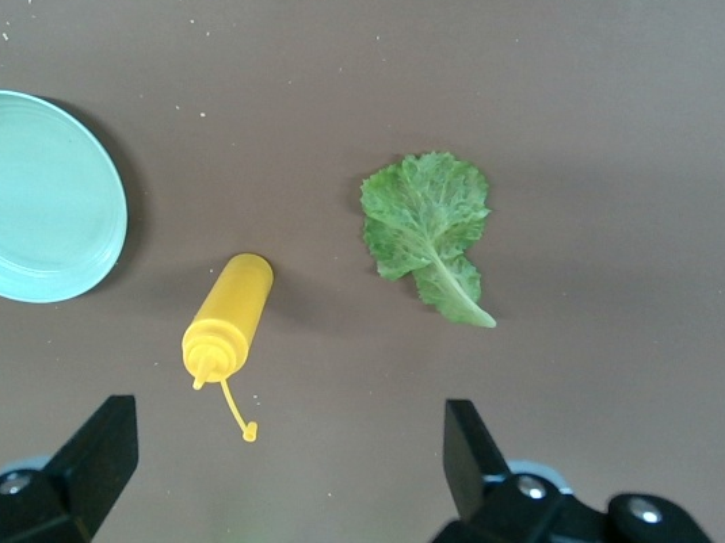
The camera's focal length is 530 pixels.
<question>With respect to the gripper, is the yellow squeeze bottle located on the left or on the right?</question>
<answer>Left.</answer>
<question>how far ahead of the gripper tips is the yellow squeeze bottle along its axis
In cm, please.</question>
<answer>19.4 centimeters.</answer>
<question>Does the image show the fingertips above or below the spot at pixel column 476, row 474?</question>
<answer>Above.</answer>
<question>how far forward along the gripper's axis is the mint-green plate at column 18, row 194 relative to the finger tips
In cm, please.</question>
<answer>33.4 centimeters.</answer>
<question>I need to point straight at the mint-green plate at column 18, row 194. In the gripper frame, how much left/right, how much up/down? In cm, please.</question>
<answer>Left 27.8 centimeters; up 4.6 centimeters.</answer>
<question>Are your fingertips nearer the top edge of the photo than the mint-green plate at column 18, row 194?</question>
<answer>No.</answer>
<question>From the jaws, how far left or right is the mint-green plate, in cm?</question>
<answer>Left 27.8 centimeters.</answer>
